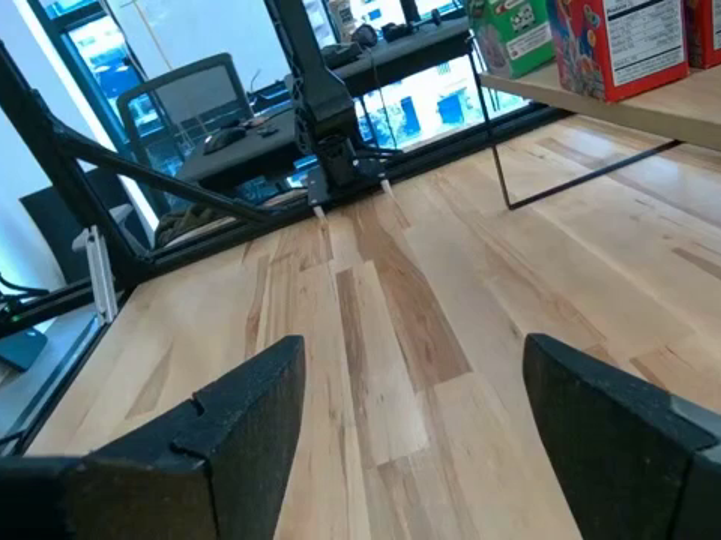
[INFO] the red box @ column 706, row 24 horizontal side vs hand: Right
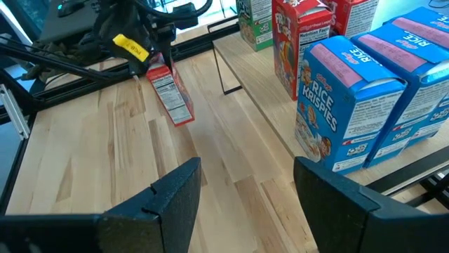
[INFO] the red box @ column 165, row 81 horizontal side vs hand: Left
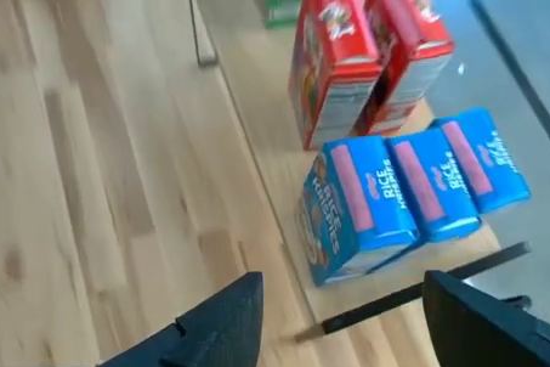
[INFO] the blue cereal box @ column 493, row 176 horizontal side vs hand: Right
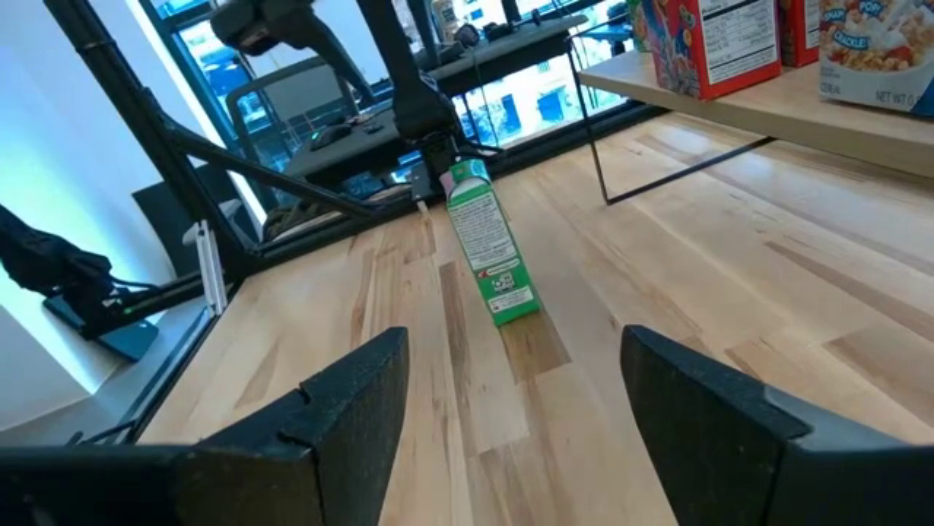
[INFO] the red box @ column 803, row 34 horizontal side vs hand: Right
